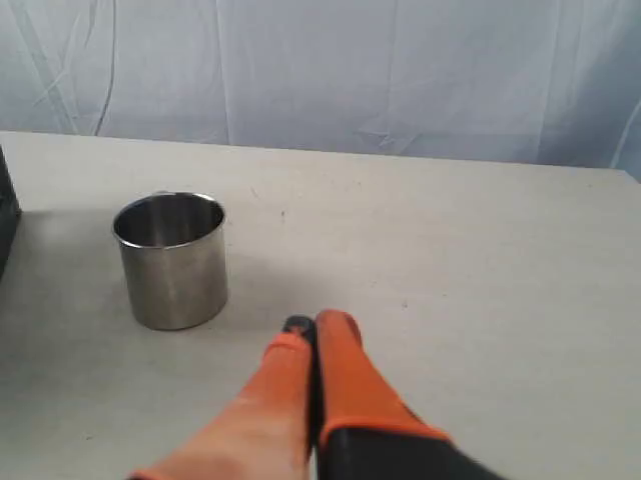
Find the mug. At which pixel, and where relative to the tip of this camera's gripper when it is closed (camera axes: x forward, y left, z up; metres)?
(172, 260), offset (0.238, 0.105, 0.002)

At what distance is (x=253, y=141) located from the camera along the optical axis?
76.5 centimetres

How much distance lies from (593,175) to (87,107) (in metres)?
0.74

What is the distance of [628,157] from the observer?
708mm

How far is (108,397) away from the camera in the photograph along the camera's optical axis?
0.34 m

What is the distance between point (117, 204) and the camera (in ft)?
1.86

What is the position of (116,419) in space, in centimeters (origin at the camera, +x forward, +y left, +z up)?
(32.5, 13.2, -13.1)

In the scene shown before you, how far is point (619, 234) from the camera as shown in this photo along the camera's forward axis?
53.3cm

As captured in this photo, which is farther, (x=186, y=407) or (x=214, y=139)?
(x=214, y=139)

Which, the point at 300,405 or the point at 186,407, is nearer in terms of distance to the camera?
the point at 300,405

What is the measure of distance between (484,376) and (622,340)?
4.99 inches

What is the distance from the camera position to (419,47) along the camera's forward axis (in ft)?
2.20

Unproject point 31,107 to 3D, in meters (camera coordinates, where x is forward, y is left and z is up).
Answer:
(0.780, 0.450, 0.175)

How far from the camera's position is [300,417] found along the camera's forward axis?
0.243ft

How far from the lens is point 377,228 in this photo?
0.53 meters

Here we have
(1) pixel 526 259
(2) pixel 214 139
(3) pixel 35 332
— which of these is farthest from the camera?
(2) pixel 214 139

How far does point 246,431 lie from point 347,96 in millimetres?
679

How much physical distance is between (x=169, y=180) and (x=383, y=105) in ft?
1.04
